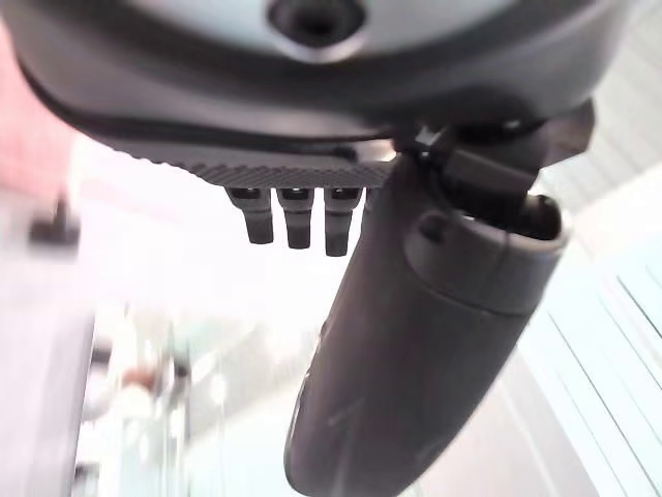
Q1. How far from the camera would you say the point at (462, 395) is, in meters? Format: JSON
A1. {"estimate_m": 0.067}

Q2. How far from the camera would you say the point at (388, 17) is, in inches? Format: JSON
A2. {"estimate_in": 1.5}

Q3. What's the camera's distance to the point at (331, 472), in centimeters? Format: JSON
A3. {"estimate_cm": 8.4}

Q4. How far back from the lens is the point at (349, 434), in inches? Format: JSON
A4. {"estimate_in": 3.1}

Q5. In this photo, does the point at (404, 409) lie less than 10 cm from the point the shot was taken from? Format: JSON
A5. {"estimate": true}

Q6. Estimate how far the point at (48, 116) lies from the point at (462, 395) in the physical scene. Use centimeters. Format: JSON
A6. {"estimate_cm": 65.5}

